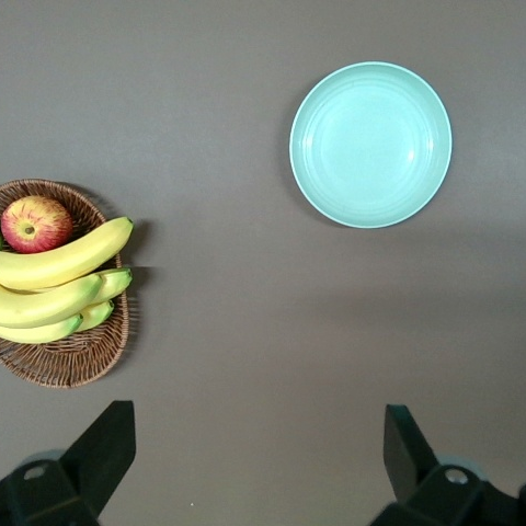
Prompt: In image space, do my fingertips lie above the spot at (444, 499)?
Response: Yes.

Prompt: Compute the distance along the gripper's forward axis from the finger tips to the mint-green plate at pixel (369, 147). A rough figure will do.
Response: Approx. 39cm.

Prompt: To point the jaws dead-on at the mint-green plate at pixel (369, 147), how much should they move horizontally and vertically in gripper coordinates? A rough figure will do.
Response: It's 11cm to the right and 18cm up.

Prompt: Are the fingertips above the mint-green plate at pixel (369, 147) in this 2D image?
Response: No.

